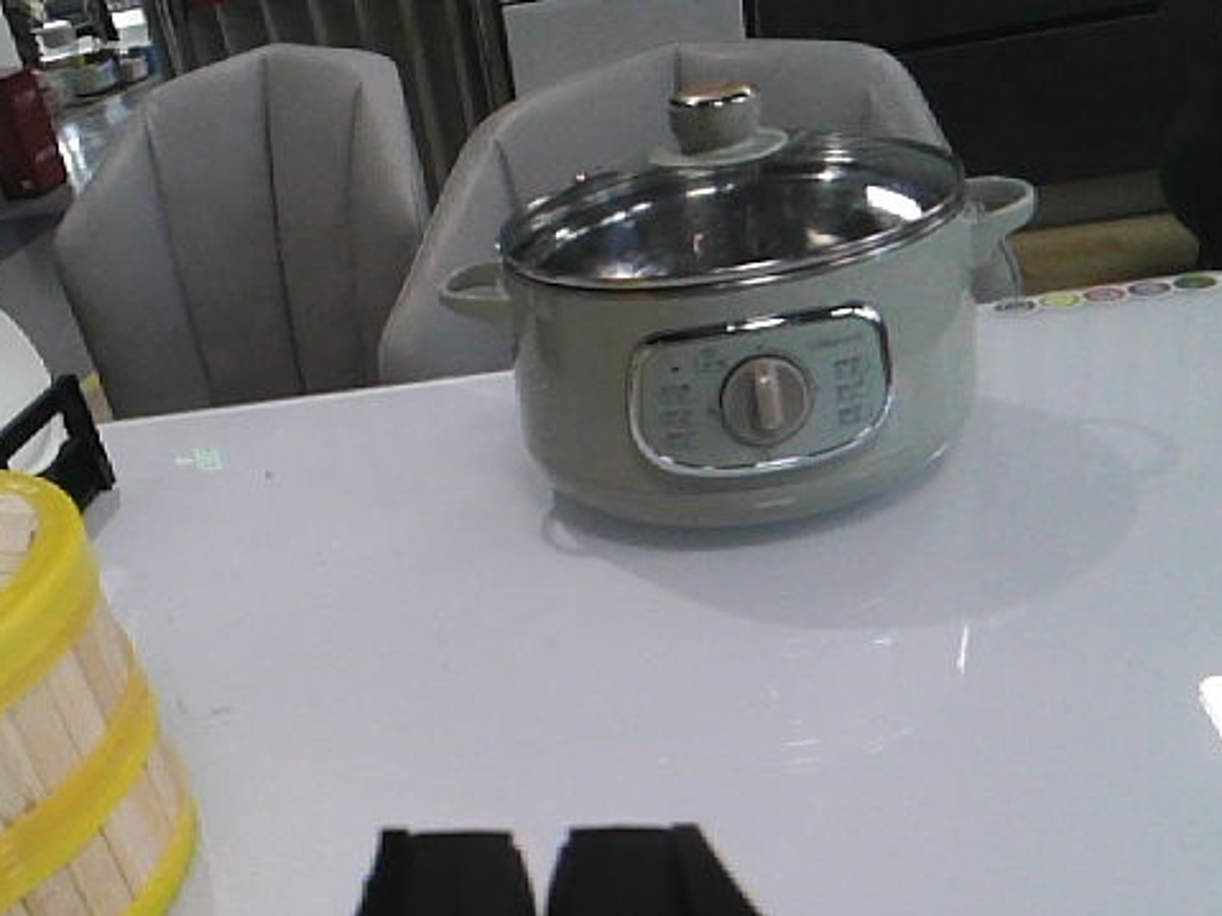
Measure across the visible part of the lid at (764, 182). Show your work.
Physical span ≈ 21.7 cm
Edges: (546, 197), (961, 169)
Apparent span = √((961 − 546)² + (197 − 169)²) = 416 px
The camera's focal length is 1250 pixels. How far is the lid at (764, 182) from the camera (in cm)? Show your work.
Depth = focal length × physical span / apparent span = 1250 × 21.7 / 416 = 65.2 cm
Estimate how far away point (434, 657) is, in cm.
59.4
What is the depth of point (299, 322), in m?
1.575
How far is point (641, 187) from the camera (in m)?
0.677
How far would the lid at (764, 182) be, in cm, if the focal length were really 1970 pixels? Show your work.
Depth = focal length × physical span / apparent span = 1970 × 21.7 / 416 = 102.8 cm
